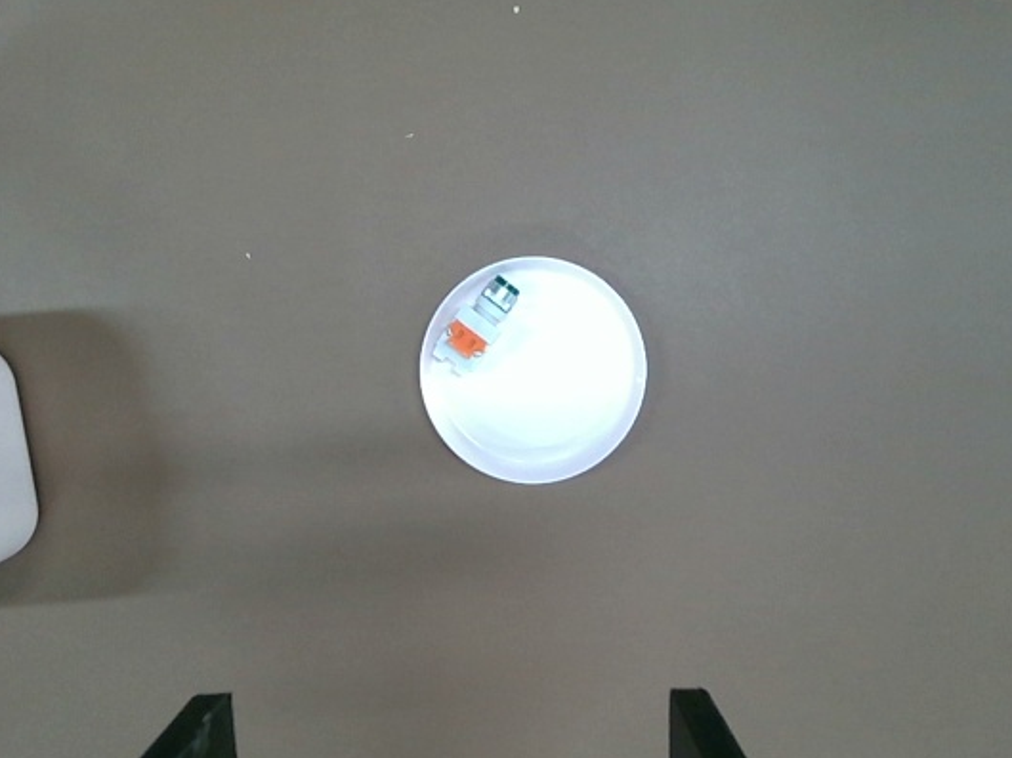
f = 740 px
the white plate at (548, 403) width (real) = 7 inches
